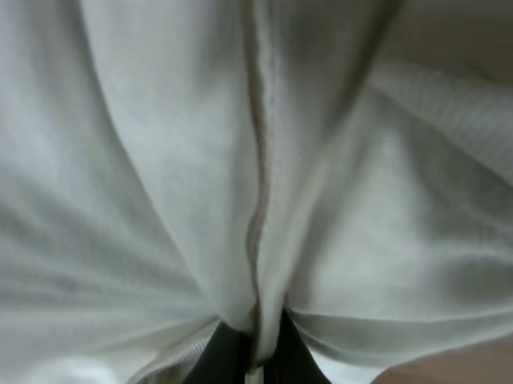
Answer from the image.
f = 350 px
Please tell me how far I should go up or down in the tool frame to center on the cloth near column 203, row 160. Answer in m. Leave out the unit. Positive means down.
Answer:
-0.04
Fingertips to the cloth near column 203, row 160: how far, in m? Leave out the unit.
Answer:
0.04
